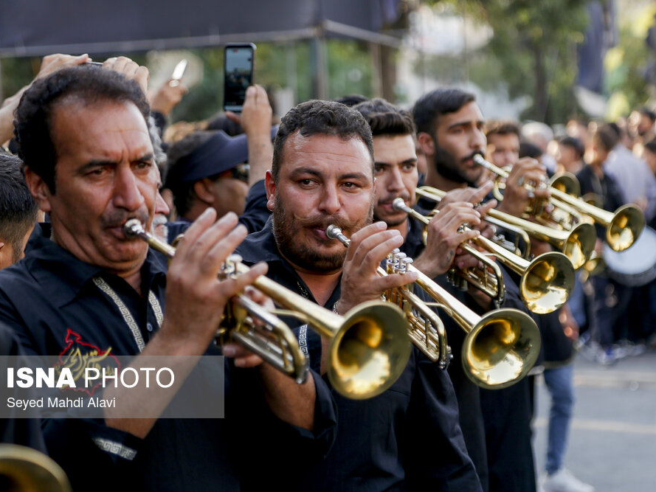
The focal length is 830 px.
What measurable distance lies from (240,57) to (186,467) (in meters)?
2.22

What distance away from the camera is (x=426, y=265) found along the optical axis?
2.90 metres

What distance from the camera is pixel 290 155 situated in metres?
2.43

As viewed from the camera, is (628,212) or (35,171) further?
(628,212)

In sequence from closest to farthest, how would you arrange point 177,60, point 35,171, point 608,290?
point 35,171 → point 608,290 → point 177,60

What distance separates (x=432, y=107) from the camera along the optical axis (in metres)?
4.17

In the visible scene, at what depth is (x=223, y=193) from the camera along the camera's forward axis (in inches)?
157

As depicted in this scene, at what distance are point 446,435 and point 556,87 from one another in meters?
25.1

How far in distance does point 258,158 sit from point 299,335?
1.51 metres

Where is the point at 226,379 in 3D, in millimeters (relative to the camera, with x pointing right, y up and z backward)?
(-237, -313, -1950)

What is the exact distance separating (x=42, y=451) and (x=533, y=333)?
4.83 feet

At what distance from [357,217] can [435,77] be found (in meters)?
16.5

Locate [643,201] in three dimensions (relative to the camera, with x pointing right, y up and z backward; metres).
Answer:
(3.31, 0.47, -8.70)

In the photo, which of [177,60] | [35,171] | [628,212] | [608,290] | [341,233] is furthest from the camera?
[177,60]

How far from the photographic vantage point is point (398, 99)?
37.7 feet

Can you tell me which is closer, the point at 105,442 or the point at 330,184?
the point at 105,442

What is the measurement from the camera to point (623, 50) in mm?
38873

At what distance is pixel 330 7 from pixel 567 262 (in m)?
4.05

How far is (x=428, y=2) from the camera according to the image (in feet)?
43.8

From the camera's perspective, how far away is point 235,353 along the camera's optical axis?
5.72ft

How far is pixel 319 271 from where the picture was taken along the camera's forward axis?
239 cm

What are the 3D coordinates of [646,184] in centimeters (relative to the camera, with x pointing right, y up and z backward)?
(347, 67, -900)

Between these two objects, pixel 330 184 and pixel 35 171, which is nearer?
pixel 35 171
